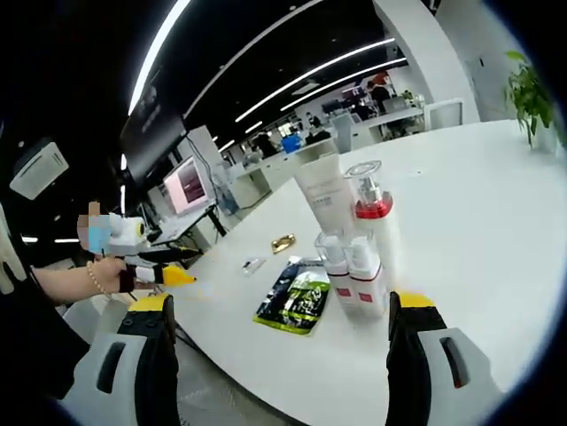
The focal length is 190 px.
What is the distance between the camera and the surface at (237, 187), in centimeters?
About 384.5 centimeters from the camera.
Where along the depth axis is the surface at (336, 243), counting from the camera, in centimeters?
Roughly 16.9 centimeters from the viewpoint.
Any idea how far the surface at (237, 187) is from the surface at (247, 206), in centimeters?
About 45.4 centimeters apart.
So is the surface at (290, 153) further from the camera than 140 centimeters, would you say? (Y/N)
Y.
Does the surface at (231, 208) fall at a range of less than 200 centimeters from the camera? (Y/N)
N.
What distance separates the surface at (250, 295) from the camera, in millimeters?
Maybe 348 millimeters.
